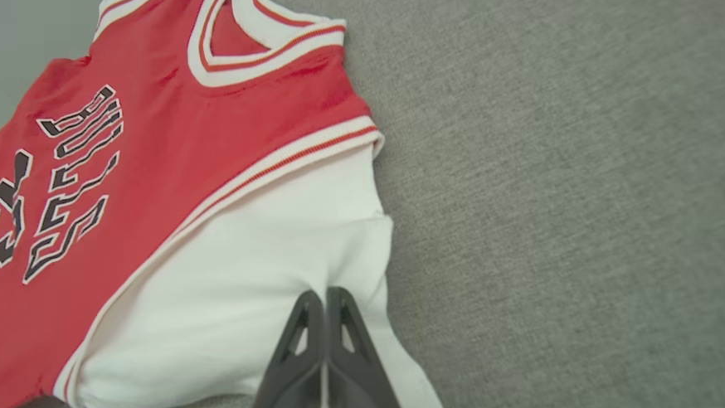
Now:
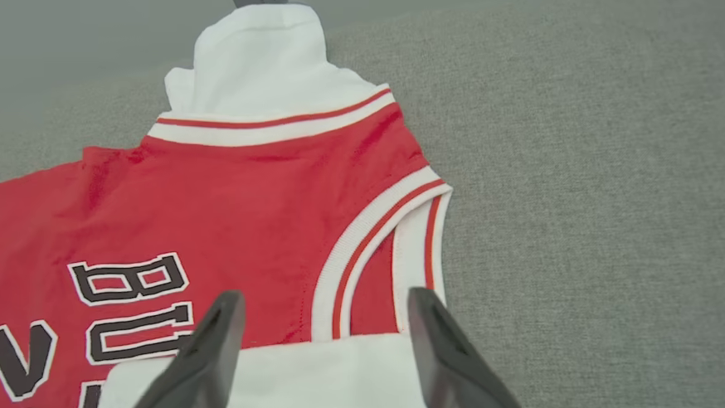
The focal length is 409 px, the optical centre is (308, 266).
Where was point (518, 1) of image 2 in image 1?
out of view
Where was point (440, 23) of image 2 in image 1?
out of view
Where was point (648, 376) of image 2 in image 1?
[494, 21]
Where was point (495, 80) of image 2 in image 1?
out of view
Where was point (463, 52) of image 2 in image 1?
out of view
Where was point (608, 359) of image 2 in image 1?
[457, 27]
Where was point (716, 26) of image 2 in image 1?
out of view
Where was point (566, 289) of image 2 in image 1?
[413, 2]
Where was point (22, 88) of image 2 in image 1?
hidden
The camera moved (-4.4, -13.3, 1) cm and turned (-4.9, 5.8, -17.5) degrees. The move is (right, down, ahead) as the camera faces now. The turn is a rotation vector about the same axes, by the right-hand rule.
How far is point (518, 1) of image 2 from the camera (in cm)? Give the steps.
In image 1: out of view, so can't triangulate
Depth by eye ≈ 27.4 cm
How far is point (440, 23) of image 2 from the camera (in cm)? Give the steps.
In image 1: out of view, so can't triangulate
Depth by eye ≈ 28.0 cm
